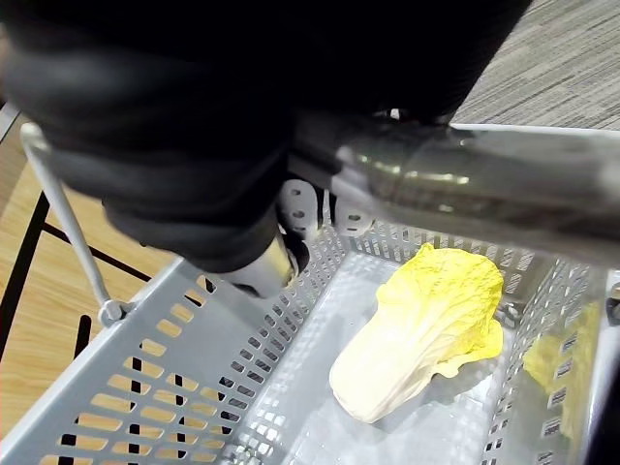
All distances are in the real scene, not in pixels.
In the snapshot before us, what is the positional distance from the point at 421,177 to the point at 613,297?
0.133m

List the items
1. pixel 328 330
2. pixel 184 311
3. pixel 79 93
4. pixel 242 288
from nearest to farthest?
1. pixel 79 93
2. pixel 242 288
3. pixel 184 311
4. pixel 328 330

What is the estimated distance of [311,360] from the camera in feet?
1.045

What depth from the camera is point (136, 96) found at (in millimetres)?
46

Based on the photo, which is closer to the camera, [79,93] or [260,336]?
[79,93]

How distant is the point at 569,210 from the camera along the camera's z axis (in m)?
0.046

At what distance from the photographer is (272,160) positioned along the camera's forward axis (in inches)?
2.56

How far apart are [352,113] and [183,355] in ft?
0.711

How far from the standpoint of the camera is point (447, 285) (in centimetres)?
24.1

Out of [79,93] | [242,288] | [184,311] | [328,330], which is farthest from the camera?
[328,330]

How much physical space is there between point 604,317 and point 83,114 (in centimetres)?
18.4

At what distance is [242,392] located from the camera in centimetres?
28.0

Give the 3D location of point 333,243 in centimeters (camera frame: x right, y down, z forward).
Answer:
(3.6, 0.0, 33.3)

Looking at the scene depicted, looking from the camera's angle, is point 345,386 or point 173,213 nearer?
point 173,213

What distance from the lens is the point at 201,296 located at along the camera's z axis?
0.221m

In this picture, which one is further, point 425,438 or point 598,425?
point 425,438

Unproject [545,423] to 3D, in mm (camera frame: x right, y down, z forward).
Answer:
(120, 88, 141)

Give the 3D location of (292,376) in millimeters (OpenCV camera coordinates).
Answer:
(-11, 141, 311)

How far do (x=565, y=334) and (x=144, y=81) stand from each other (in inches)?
8.23

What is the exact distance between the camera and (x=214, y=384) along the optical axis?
250 mm

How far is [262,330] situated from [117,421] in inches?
4.92

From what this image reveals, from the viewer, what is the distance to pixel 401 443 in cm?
25.3

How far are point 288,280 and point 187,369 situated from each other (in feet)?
0.543
